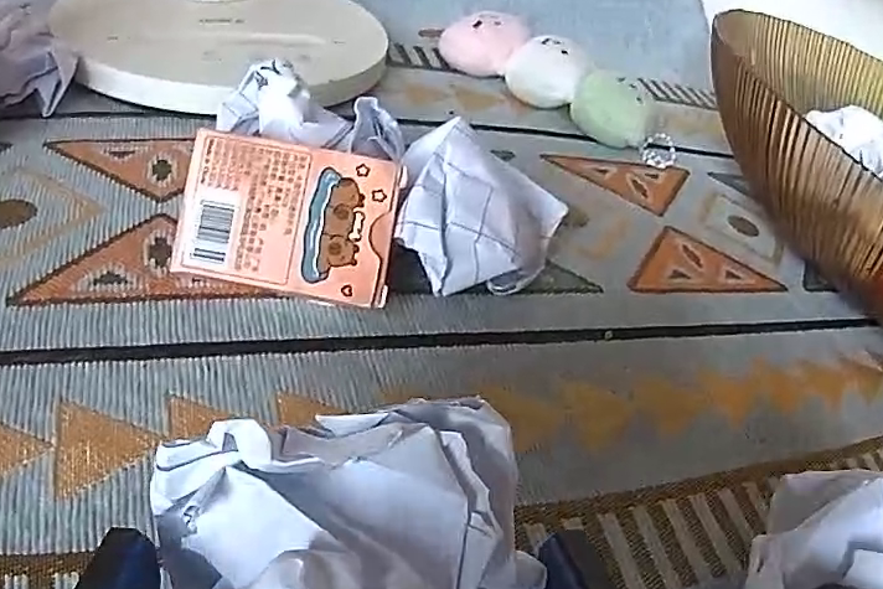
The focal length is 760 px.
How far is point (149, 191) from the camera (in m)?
0.239
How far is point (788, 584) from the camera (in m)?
0.127
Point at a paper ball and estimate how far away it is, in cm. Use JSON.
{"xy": [349, 561], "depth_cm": 9.8}
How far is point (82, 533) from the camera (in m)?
0.148
